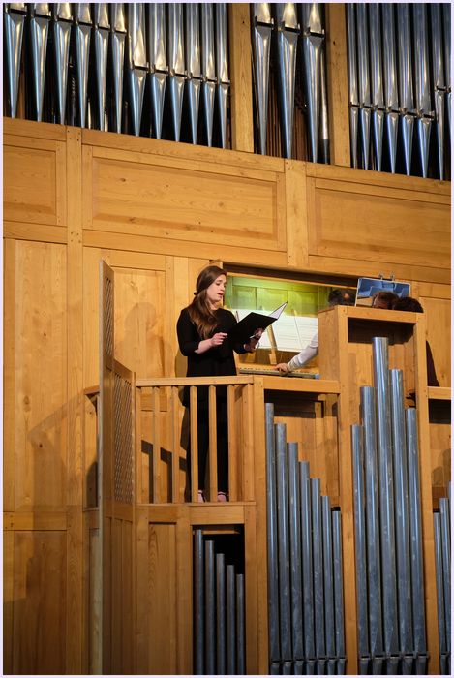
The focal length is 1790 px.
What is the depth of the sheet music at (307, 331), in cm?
1274.6
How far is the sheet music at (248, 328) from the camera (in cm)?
1243.5
